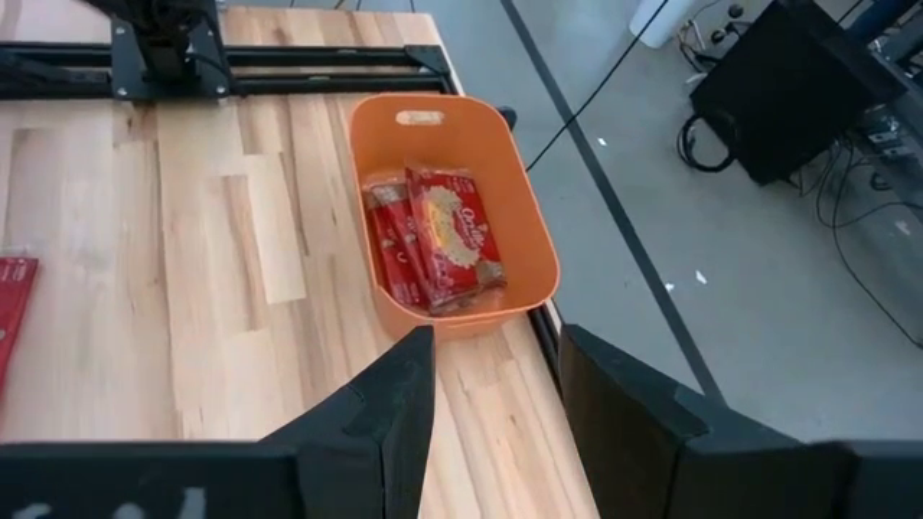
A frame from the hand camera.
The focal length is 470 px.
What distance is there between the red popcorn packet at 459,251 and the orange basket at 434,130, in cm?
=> 17.5
